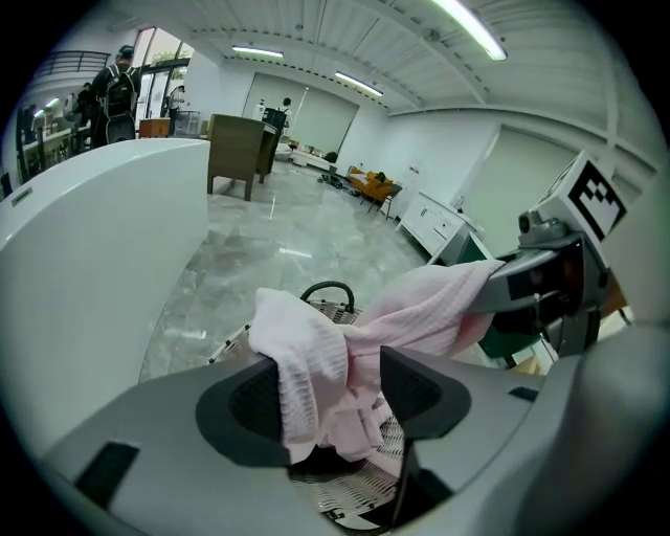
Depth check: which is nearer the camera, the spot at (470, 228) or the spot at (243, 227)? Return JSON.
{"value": "spot at (243, 227)"}
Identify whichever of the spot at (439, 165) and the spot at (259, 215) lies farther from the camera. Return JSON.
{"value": "spot at (439, 165)"}
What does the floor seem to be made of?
Polished stone or tile
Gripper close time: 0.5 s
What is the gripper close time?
0.5 s
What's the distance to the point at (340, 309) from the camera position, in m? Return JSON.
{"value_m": 0.32}
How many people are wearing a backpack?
One
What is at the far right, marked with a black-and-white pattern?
A white block with a printed marker
